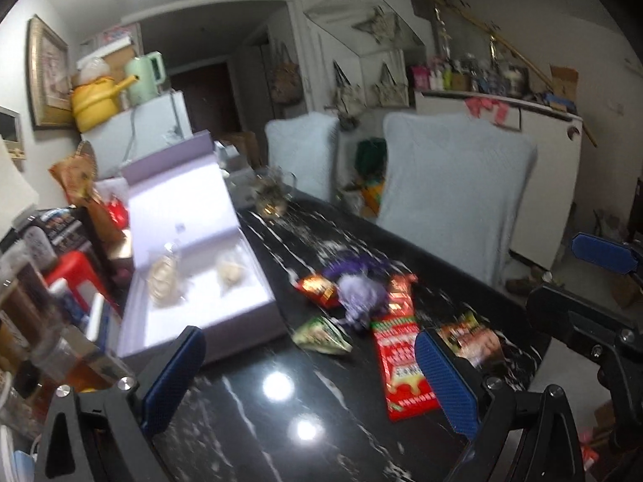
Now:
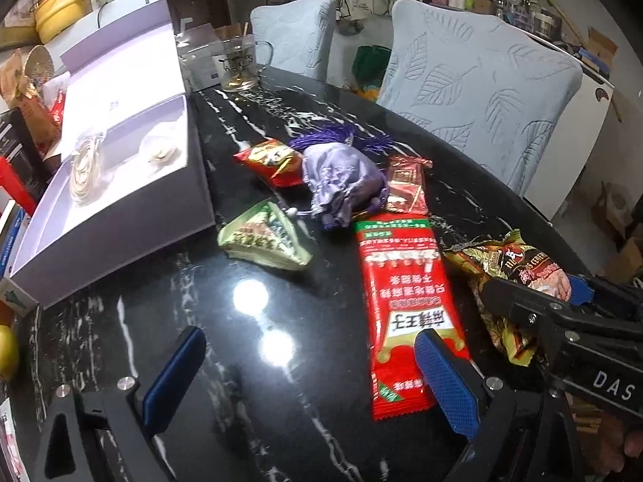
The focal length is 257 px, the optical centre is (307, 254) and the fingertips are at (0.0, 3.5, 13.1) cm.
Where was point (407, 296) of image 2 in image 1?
[402, 359]
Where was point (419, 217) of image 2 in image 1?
[408, 316]
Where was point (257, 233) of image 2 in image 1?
[319, 336]
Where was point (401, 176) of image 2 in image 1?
[397, 290]
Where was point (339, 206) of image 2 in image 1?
[363, 319]
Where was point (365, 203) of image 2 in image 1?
[376, 312]
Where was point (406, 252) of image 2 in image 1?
[401, 336]
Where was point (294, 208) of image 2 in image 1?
[334, 318]
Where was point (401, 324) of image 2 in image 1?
[399, 373]
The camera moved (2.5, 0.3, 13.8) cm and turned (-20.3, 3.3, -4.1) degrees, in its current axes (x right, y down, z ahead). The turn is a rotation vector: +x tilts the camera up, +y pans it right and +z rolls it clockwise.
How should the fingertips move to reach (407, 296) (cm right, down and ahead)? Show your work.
Same point in image 1: (402, 359)
Lens distortion: too large to triangulate
Estimated depth: about 13.5 cm
Right of the camera: about 5.6 cm
Down from the camera: about 2.3 cm
From the fingertips = (right, down, depth) - fingertips = (5.6, 2.3, 13.5) - (0.0, 3.5, 13.1) = (5.6, -1.2, 0.4) cm
Would closing now pinch that exact spot? no
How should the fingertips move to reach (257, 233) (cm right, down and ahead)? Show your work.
Same point in image 1: (319, 336)
Lens distortion: small
With the camera's turn undone = (319, 336) rotated by (20.3, -3.3, 4.1) degrees = (301, 242)
Parallax in x = 301 - 257 = 44 px
Pixels from centre = 301 - 307 = -6 px
Depth = (focal length * move right - pixels from centre * move ahead) / parallax = (257 * 2.5 - (-6) * 13.8) / 44 = (642.5 - (-82.8)) / 44 = 725.3 / 44 = 16.5 cm
Right of the camera = (x - centre x) * depth / focal length = (257 - 307) * 16.5 / 257 = -3.2 cm
Down from the camera = (y - centre y) * depth / focal length = (233 - 254) * 16.5 / 257 = -1.3 cm
From the fingertips = (right, down, depth) - fingertips = (-3.2, -1.3, 16.5) - (0.0, 3.5, 13.1) = (-3.2, -4.8, 3.4) cm
Would closing now pinch that exact spot? no
